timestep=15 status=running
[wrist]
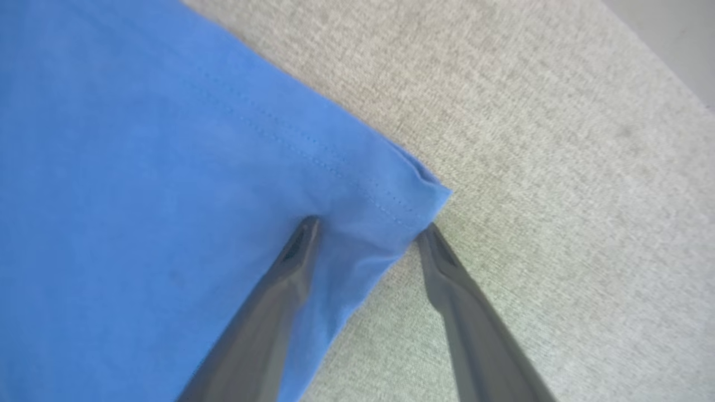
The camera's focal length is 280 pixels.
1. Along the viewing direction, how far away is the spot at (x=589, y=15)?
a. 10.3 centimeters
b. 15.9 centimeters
a
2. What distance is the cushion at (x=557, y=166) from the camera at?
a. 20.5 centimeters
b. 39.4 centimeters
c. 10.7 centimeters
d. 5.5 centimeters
c
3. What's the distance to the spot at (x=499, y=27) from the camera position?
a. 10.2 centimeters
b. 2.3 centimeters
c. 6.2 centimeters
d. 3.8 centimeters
a
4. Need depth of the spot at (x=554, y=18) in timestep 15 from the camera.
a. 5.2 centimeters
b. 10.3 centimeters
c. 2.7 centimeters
b
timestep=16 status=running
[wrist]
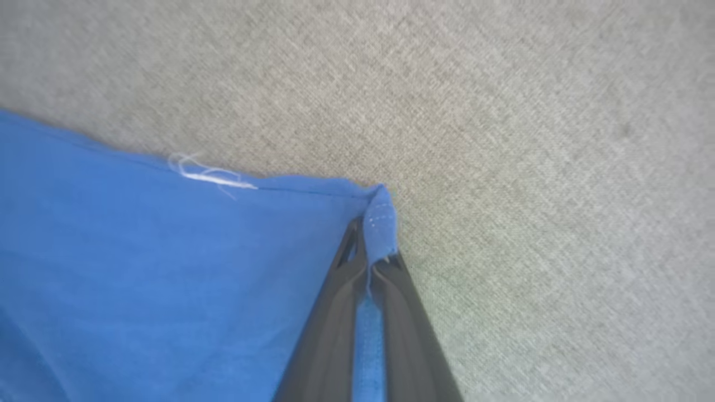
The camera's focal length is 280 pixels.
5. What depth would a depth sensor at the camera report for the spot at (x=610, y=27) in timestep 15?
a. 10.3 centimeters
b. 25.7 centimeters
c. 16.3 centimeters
a
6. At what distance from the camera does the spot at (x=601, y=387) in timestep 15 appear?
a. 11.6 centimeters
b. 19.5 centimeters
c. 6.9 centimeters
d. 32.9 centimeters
a
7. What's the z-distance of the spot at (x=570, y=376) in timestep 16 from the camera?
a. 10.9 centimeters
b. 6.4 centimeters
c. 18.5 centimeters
a
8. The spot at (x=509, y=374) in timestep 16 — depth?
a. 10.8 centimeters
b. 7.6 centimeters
a
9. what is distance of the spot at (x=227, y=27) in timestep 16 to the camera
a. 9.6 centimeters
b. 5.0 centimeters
a
